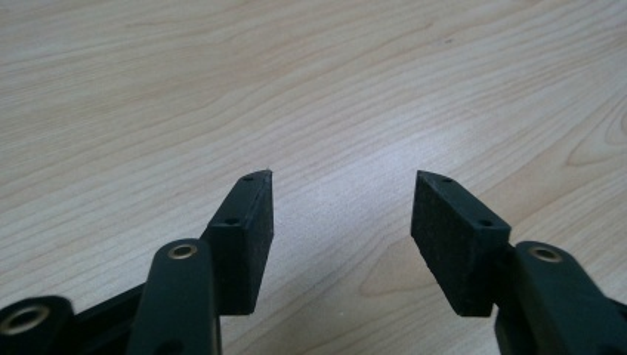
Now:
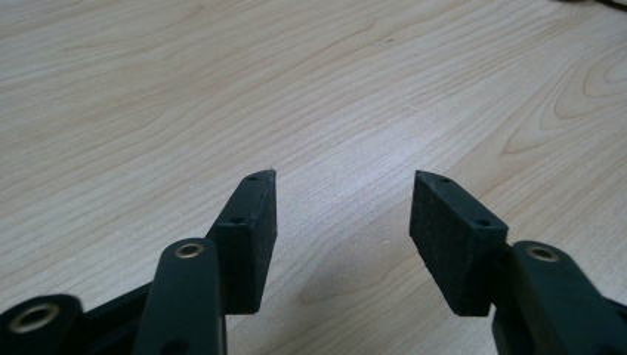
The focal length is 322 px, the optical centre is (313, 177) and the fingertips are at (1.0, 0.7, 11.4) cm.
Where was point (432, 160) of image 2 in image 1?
[492, 165]
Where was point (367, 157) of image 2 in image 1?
[426, 157]
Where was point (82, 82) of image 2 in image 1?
[143, 58]
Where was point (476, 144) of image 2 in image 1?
[538, 153]
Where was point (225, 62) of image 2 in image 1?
[283, 50]
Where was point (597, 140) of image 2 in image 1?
out of view
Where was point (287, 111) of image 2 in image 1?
[346, 104]
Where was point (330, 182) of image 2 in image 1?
[389, 178]
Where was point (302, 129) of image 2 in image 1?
[361, 123]
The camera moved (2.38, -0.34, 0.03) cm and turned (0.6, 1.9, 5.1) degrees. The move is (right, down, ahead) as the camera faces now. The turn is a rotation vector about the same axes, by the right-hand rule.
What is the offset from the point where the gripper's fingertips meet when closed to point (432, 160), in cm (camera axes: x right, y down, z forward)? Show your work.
Match in image 1: (492, 165)
Lens distortion: small
With the camera's turn undone = (492, 165) rotated by (-0.6, -1.9, -5.1) degrees = (477, 153)
Parallax in x = 477 - 432 = 45 px
Pixels from centre = 477 - 313 = 164 px
Depth = (focal length · move right - pixels from centre · move ahead) / parallax = (322 · 2.38 - 164 · 0.03) / 45 = (766.36 - 4.92) / 45 = 761.44 / 45 = 16.9 cm
Right of the camera = (x - centre x) · depth / focal length = (432 - 313) · 16.9 / 322 = 6.2 cm
Down from the camera = (y - centre y) · depth / focal length = (160 - 177) · 16.9 / 322 = -0.9 cm
Offset = (right, down, depth) - fingertips = (6.2, -0.9, 16.9) - (1.0, 0.7, 11.4) = (5.2, -1.6, 5.5) cm
Between the fingers? no
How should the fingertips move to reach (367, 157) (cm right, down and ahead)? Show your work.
Match in image 1: (426, 157)
Lens distortion: small
With the camera's turn undone = (426, 157) rotated by (-0.6, -1.9, -5.1) degrees = (412, 151)
Parallax in x = 412 - 367 = 45 px
Pixels from centre = 412 - 313 = 99 px
Depth = (focal length · move right - pixels from centre · move ahead) / parallax = (322 · 2.38 - 99 · 0.03) / 45 = (766.36 - 2.97) / 45 = 763.39 / 45 = 17.0 cm
Right of the camera = (x - centre x) · depth / focal length = (367 - 313) · 17.0 / 322 = 2.9 cm
Down from the camera = (y - centre y) · depth / focal length = (157 - 177) · 17.0 / 322 = -1.1 cm
Offset = (right, down, depth) - fingertips = (2.9, -1.1, 17.0) - (1.0, 0.7, 11.4) = (1.9, -1.8, 5.6) cm
Between the fingers? no
